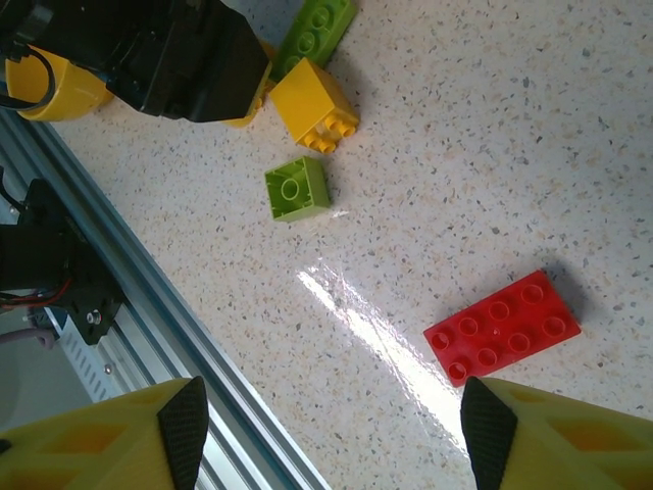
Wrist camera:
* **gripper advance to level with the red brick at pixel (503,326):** 3 in
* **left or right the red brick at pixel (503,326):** right
